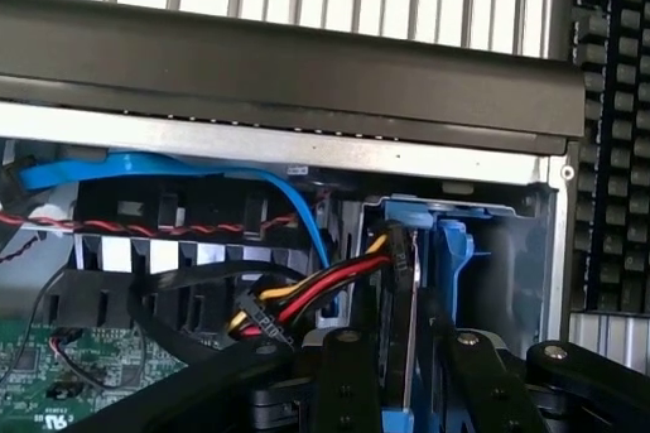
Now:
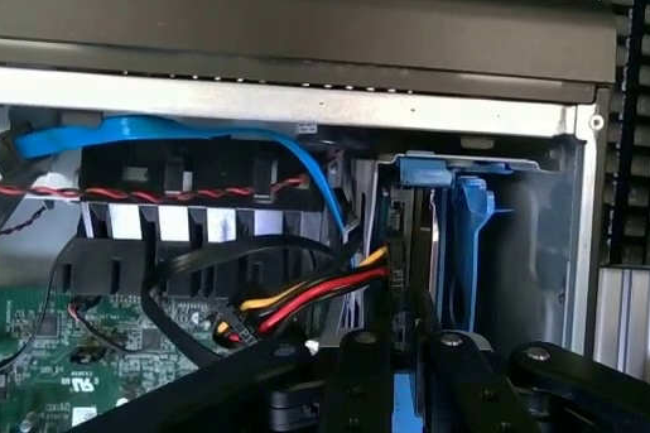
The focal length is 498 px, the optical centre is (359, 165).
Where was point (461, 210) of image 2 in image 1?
[442, 251]
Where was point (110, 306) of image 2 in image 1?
[91, 340]
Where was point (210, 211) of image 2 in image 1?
[200, 246]
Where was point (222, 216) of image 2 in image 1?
[212, 251]
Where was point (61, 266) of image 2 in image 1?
[48, 297]
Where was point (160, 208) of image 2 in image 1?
[152, 243]
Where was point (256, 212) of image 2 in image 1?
[245, 249]
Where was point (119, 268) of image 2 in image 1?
[106, 300]
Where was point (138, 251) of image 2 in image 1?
[126, 284]
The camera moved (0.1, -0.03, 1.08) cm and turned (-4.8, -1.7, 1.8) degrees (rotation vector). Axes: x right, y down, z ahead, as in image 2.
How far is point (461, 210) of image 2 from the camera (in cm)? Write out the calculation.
Same point in image 1: (442, 251)
Lens distortion: small
Without the rotation = (442, 251) rotated by (4.8, 1.7, -1.8) degrees = (458, 206)
Shift in y = 206 - 210 = -4 px, too small to triangulate
Estimated depth ~ 20.4 cm
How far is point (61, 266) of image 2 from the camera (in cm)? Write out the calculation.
Same point in image 1: (48, 297)
Lens distortion: small
Without the rotation = (48, 297) rotated by (4.8, 1.7, -1.8) degrees = (77, 260)
Shift in x = 77 - 61 = 16 px
Pixels from centre = 77 - 359 = -282 px
Depth = (focal length * move right - pixels from centre * move ahead) / shift = (498 * 0.1 - (-282) * 1.08) / 16 = (49.8 - (-304.56)) / 16 = 354.36 / 16 = 22.1 cm
